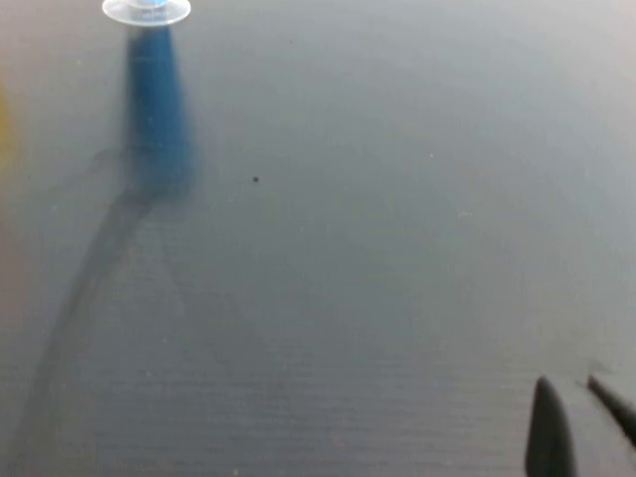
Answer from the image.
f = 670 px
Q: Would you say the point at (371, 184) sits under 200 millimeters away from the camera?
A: Nope.
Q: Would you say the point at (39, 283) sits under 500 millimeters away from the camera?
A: Yep.
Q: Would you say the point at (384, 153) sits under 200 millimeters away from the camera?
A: Nope.
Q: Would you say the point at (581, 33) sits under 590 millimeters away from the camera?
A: Yep.
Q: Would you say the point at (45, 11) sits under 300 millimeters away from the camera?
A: Nope.
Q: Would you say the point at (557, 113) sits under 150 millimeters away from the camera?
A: Nope.
